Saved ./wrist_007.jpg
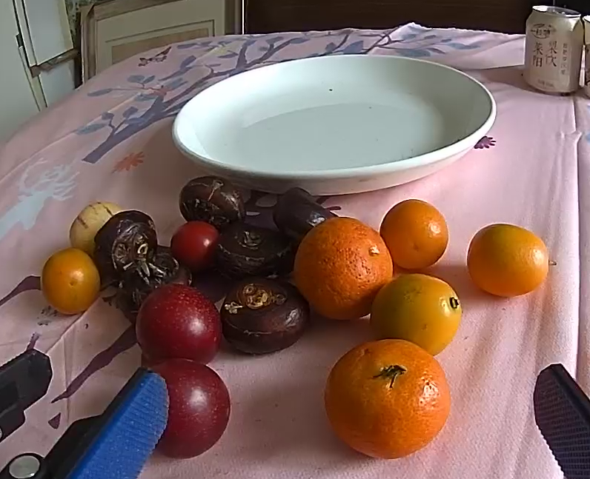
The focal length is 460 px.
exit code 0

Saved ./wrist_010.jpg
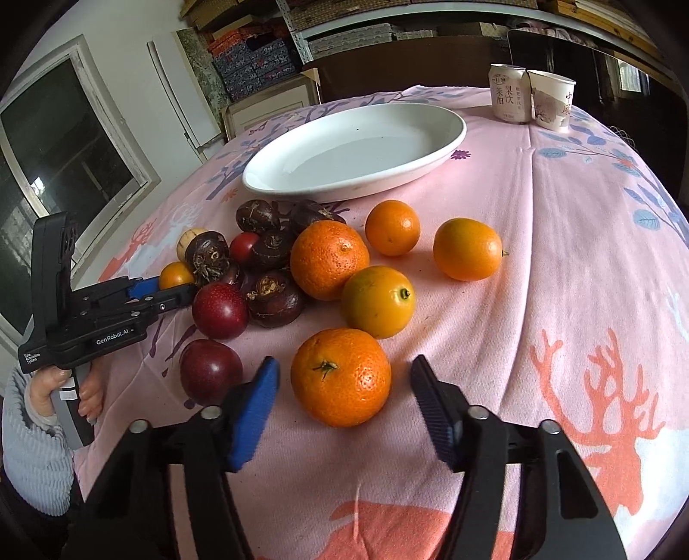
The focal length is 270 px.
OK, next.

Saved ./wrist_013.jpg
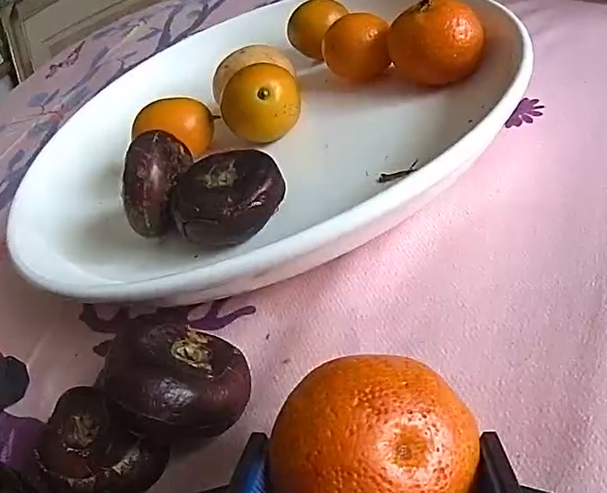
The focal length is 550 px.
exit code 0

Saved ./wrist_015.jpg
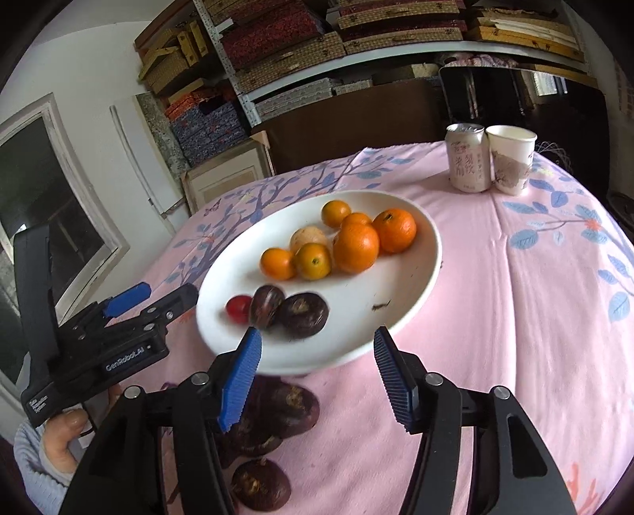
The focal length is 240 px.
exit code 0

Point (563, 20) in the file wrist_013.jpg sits 278mm from the camera.
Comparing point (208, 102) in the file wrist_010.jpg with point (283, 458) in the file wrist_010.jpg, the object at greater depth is point (208, 102) in the file wrist_010.jpg.
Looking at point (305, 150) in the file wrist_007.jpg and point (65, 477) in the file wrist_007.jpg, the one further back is point (305, 150) in the file wrist_007.jpg.
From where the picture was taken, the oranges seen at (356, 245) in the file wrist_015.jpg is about 207mm away.
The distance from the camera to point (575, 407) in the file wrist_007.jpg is 80mm.
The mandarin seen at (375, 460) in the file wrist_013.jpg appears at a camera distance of 91mm.
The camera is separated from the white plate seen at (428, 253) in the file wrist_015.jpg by 195mm.
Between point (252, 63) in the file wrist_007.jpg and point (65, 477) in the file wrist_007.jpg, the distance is 586mm.
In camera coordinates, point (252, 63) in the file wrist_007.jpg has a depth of 582mm.
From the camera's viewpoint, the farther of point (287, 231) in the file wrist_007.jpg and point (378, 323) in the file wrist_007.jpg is point (287, 231) in the file wrist_007.jpg.
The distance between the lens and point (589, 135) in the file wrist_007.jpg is 321mm.
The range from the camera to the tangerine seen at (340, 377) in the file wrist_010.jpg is 96mm.
